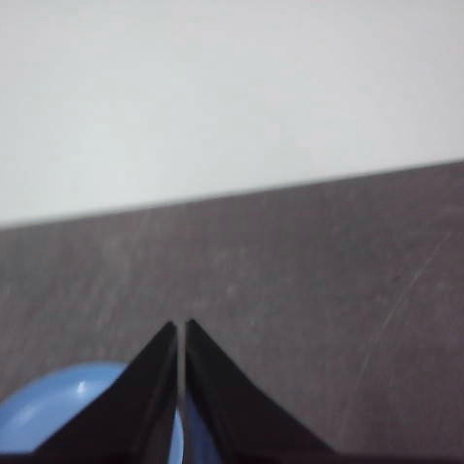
(1) How far should the fingers shift up or down, in the wrist frame, to be in line with the blue plate located at 50,417?
Solution: Nudge it 0.247 m down.
(2) Looking at this frame, should the TCP go left to align with the blue plate located at 50,417?
Solution: yes
(3) Please estimate how far the blue plate located at 50,417 lies ahead of the gripper tips along its pointing axis.
Solution: Still 0.223 m.
